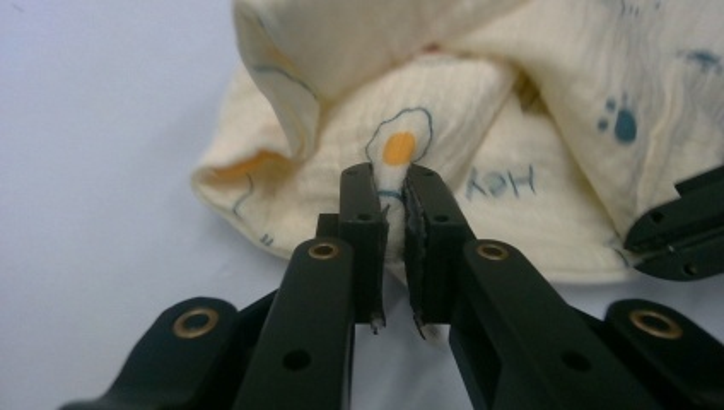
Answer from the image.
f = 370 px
How much farther the surface at (525, 130) is than the surface at (591, 340) from the camera: 2.4 inches.
The estimated distance from the surface at (518, 125) to the surface at (371, 383) is 3.5 inches.
Checking the surface at (613, 258) against the surface at (65, 93), the farther from the camera turns out to be the surface at (65, 93).
From the surface at (591, 340) to the surface at (169, 45) it is 7.0 inches.
The direct distance between the surface at (613, 258) and the surface at (525, 130) works out to 1.8 inches.
From the camera's viewpoint, the farther of the surface at (371, 383) and the surface at (169, 45) is the surface at (169, 45).
From where the picture was taken, the surface at (518, 125) is about 4.4 inches away.
